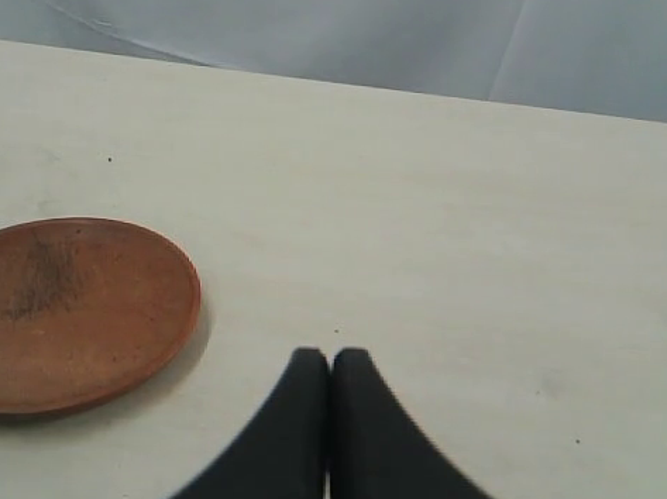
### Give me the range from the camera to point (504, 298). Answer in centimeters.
43.1cm

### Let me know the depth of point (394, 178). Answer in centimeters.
53.8cm

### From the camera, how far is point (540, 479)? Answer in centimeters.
32.7cm

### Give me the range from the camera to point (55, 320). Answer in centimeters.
37.0cm

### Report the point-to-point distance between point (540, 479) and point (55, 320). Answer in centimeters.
25.6cm

